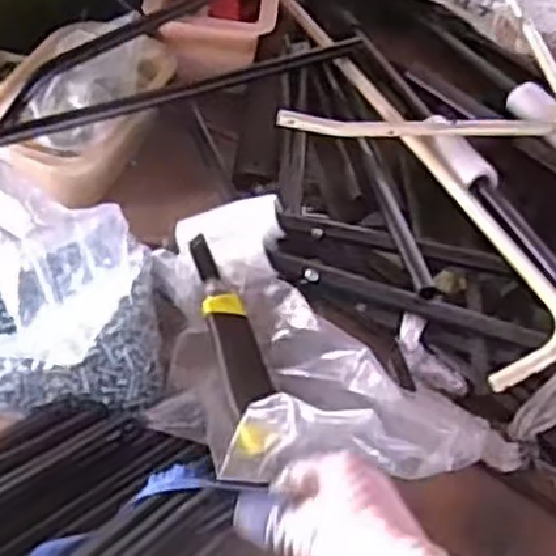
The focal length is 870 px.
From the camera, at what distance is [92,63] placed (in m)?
0.797

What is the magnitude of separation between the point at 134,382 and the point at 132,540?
144mm

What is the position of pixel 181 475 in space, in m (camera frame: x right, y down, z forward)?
(-0.063, 0.127, 0.569)

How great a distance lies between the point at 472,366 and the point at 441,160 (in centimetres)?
21.7

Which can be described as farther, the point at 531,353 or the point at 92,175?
the point at 92,175

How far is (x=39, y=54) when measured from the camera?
81.4cm

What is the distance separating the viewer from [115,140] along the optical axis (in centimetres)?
77.9

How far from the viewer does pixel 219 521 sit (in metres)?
0.545

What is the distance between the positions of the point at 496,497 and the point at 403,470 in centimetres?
9.6

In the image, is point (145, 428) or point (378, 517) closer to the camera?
point (378, 517)

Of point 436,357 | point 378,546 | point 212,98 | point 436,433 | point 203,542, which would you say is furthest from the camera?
point 212,98

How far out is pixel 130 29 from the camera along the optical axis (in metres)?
0.829

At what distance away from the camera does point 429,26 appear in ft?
3.257

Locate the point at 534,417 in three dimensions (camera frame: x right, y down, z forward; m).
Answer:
(0.197, 0.107, 0.681)

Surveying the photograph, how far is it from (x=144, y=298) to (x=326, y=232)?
0.163 metres

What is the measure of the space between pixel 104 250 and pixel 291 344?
0.535 ft

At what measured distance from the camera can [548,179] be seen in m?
0.858

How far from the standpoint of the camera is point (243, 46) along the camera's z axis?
90.7 cm

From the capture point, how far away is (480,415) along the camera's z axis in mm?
697

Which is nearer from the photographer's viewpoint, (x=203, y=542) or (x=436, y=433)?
(x=203, y=542)

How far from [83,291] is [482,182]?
0.374 m

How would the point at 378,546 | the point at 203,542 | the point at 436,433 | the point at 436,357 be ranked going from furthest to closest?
the point at 436,357 → the point at 436,433 → the point at 203,542 → the point at 378,546

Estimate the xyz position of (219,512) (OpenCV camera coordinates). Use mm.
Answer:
(-37, 145, 548)
